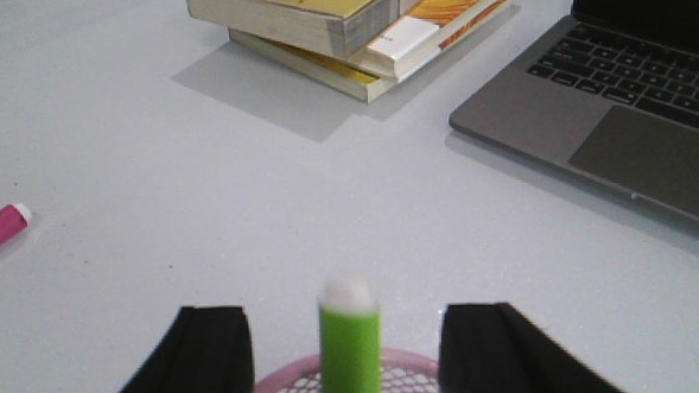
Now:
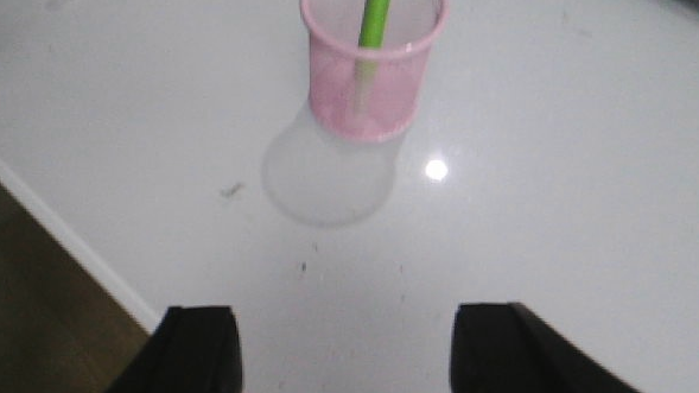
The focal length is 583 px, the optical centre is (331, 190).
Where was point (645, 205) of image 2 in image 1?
out of view
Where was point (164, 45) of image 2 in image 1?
out of view
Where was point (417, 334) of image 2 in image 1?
out of view
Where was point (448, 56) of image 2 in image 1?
out of view
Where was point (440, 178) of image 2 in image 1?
out of view
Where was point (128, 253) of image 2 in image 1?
out of view
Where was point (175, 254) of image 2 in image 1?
out of view
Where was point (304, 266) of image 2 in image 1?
out of view
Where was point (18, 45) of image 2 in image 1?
out of view
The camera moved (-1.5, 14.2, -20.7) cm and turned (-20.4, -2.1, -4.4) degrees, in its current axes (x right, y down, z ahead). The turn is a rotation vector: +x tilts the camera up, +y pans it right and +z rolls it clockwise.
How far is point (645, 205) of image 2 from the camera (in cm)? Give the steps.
Same point in image 1: out of view, so can't triangulate
Estimated depth ≈ 39.5 cm
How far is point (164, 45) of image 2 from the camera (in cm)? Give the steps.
Same point in image 1: out of view, so can't triangulate
Estimated depth ≈ 45.6 cm
